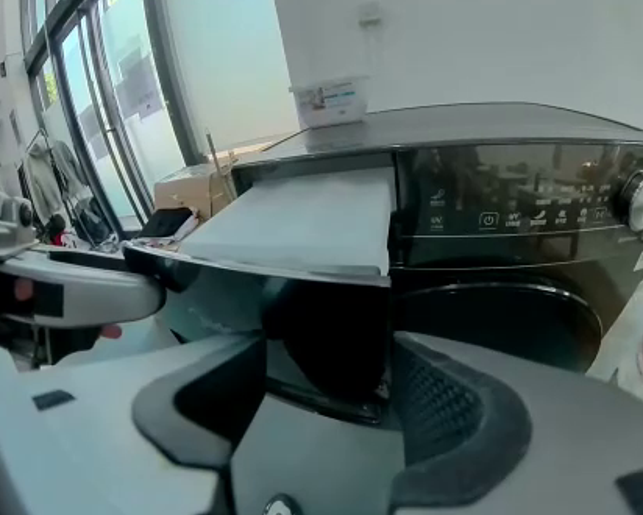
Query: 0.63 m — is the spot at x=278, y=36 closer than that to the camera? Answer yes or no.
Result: No.
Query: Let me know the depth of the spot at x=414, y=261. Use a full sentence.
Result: The distance from the camera to the spot at x=414, y=261 is 0.244 m.
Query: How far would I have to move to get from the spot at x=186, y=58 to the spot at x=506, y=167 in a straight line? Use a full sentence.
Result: As the crow flies, the spot at x=186, y=58 to the spot at x=506, y=167 is 1.763 m.
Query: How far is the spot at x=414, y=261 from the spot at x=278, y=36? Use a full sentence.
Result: The direct distance between the spot at x=414, y=261 and the spot at x=278, y=36 works out to 1.327 m.
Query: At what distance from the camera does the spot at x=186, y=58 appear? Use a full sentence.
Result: The spot at x=186, y=58 is at a depth of 1.034 m.
